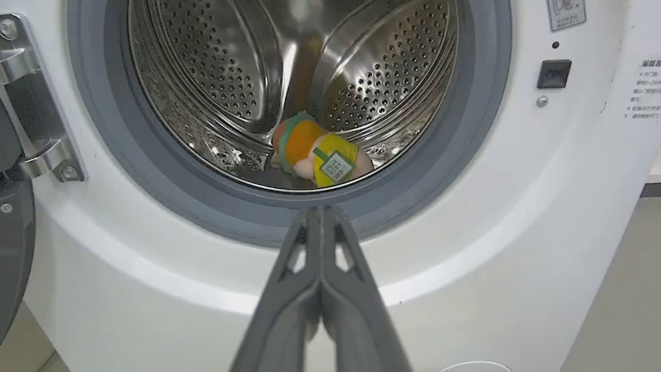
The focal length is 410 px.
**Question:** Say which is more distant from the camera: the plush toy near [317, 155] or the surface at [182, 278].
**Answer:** the plush toy near [317, 155]

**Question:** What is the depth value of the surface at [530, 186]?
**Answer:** 14.6 in

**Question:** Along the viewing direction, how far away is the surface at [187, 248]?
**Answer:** 16.3 in

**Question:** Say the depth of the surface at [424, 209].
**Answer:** 15.4 in

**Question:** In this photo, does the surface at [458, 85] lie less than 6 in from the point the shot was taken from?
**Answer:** no

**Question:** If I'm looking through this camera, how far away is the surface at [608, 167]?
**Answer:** 13.4 in

